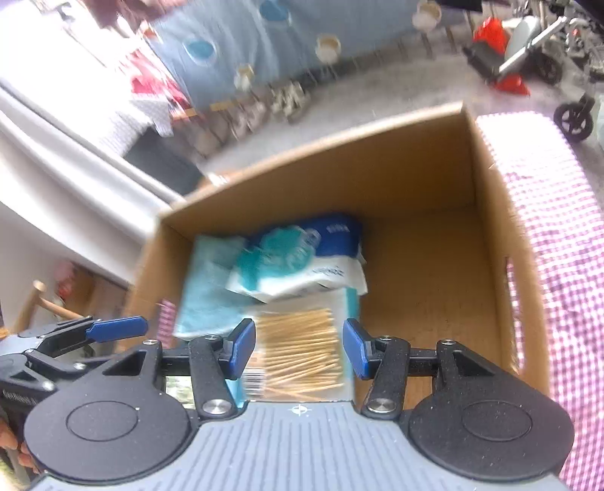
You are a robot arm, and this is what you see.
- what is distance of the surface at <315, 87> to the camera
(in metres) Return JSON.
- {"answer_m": 1.448}
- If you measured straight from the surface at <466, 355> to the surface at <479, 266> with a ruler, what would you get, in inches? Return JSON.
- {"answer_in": 6.7}
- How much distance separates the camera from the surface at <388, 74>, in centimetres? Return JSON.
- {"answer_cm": 120.8}
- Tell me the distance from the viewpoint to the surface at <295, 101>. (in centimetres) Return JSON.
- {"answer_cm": 135.8}
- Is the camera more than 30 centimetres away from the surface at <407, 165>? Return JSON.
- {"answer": false}
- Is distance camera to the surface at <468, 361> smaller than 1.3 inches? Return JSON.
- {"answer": false}
